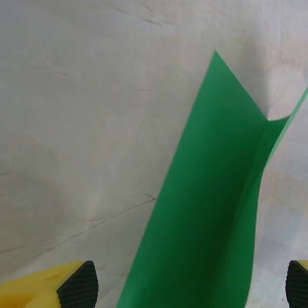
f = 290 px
<question>how far is the upright paper @ <206, 223> in front of gripper along the direction its pointing
A rough figure will do.</question>
<answer>0.09 m</answer>
<question>Estimate how far the upright paper @ <206, 223> sits to the left or right of the gripper tips. A rough figure will do.</question>
<answer>right: 0.01 m</answer>
